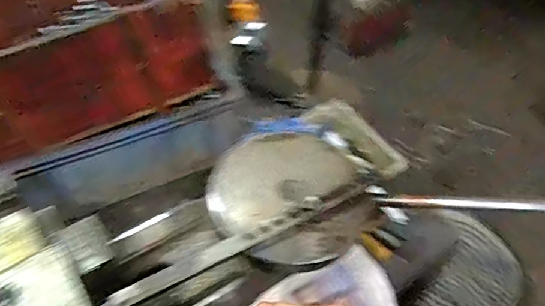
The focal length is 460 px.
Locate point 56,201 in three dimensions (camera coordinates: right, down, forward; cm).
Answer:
(-29.4, 6.6, 63.2)

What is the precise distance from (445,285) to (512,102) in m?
0.762

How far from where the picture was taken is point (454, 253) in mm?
1440

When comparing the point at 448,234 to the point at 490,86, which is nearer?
the point at 448,234

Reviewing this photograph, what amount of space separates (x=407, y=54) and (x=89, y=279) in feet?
4.956

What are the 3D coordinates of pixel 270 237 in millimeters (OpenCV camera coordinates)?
(-2, 94, 518)

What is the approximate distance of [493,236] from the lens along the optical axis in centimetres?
148.4

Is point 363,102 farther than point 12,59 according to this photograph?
Yes

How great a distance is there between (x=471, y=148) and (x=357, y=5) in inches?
27.74

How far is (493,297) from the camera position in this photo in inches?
54.95

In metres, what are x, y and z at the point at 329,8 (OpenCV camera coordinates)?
(0.209, -0.530, 1.697)

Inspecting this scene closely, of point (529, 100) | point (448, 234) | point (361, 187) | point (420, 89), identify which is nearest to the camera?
point (361, 187)

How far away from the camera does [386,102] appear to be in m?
1.964

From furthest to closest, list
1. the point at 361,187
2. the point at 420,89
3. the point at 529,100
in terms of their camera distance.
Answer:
the point at 420,89, the point at 529,100, the point at 361,187

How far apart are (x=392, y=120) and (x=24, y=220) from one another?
1.688 m

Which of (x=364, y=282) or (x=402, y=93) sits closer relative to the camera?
(x=364, y=282)

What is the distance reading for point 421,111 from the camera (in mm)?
1847

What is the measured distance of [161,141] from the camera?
0.689 metres

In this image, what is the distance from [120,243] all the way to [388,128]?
1623 millimetres

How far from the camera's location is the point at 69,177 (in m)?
0.642

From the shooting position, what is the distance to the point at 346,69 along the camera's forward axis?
1.896m

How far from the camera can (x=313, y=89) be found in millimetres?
1901

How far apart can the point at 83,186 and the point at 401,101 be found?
153.8 centimetres
